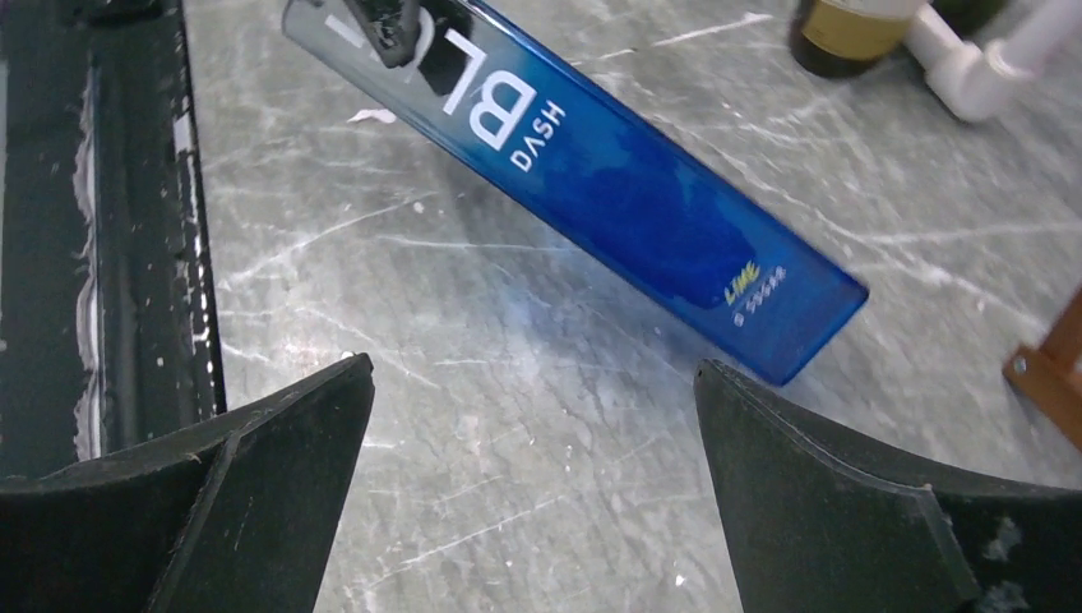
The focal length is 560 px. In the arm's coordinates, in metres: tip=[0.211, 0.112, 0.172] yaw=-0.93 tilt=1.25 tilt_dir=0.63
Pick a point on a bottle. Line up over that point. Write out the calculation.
Bottle: at (846, 32)
Where the gripper would land: (540, 452)
Error right in the image ≈ 0.202 m
Error up in the image ≈ 0.265 m
Image right, in the arm's axes = (cos(yaw), sin(yaw)) = (cos(-0.93), sin(-0.93)) = (0.598, -0.802)
Image up, in the arm's axes = (-sin(yaw), cos(yaw)) = (0.802, 0.598)
Move = error right × image right + error up × image up = 0.202 × (0.598, -0.802) + 0.265 × (0.802, 0.598) = (0.333, -0.004) m
Target = tip + move = (0.211, 0.112) + (0.333, -0.004) = (0.544, 0.108) m
Distance to move = √(0.333² + (-0.004)²) = 0.333 m
Already lined up (within 0.02 m)? 0.333 ≥ 0.02, so no
